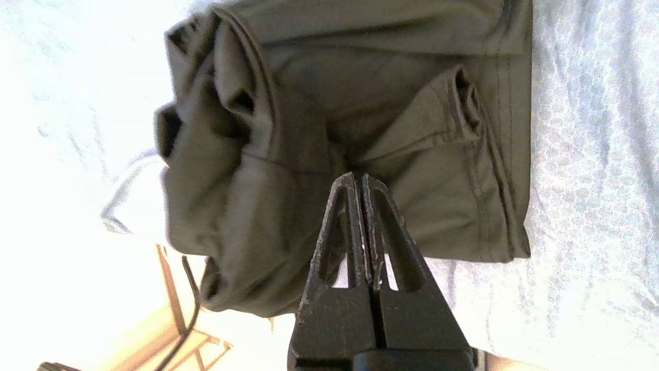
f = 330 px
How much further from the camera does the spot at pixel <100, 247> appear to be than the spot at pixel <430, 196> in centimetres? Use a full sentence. The depth gap between the spot at pixel <430, 196> and the farther spot at pixel <100, 247> is 114.5 cm.
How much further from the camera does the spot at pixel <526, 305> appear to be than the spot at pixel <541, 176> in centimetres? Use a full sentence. The depth gap between the spot at pixel <541, 176> and the farther spot at pixel <526, 305> is 3.9 cm.
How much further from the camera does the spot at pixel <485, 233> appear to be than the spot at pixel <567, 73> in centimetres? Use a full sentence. The depth gap between the spot at pixel <567, 73> and the farther spot at pixel <485, 233> is 4.0 cm.
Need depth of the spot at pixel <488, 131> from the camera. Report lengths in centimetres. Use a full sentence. The spot at pixel <488, 131> appears at a camera distance of 21.1 cm.
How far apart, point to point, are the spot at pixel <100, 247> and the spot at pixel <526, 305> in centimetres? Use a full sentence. The spot at pixel <526, 305> lies at a distance from the spot at pixel <100, 247> of about 160.3 cm.
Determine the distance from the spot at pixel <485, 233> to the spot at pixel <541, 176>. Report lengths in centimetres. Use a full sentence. The distance of the spot at pixel <485, 233> from the spot at pixel <541, 176> is about 5.2 cm.
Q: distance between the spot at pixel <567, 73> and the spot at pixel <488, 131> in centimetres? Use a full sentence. The estimated distance from the spot at pixel <488, 131> to the spot at pixel <567, 73> is 5.2 cm.
